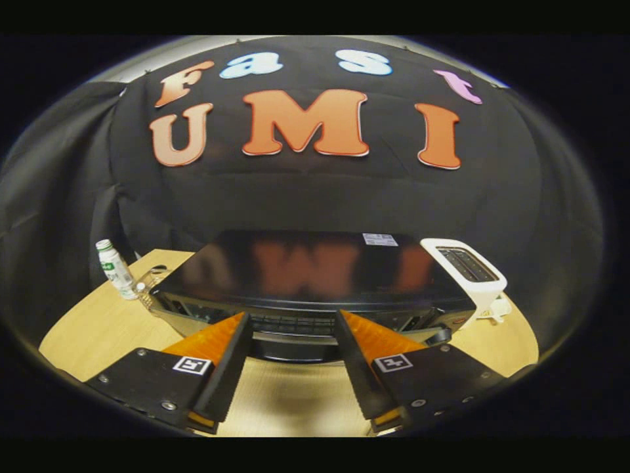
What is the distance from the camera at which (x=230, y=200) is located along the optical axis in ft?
1.864

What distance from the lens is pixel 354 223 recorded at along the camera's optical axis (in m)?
0.565

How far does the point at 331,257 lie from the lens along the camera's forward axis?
0.287 metres

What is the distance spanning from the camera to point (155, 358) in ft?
0.194

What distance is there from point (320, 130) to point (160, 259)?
2.334 feet

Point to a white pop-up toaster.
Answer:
(468,269)

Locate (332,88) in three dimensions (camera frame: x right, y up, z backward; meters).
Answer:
(0.052, 0.389, -0.379)

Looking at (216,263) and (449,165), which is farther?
(449,165)

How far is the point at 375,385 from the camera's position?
0.063m

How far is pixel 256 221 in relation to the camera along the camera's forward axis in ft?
1.957

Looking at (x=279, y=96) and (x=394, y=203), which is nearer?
(x=279, y=96)

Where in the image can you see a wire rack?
(151,289)

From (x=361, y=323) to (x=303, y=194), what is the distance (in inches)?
18.01

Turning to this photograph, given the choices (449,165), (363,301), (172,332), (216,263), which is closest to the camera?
(363,301)

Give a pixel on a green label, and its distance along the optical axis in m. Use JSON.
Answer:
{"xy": [115, 269], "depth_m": 0.355}

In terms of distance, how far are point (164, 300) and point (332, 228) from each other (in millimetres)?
456

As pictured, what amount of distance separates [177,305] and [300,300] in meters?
0.156

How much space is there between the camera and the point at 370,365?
0.075m

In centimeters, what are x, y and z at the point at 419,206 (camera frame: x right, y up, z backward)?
(28.0, 9.2, -52.2)

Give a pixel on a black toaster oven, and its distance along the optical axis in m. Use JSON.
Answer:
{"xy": [300, 269], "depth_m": 0.257}

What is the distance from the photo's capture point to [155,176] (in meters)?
0.552

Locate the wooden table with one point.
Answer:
(90, 332)
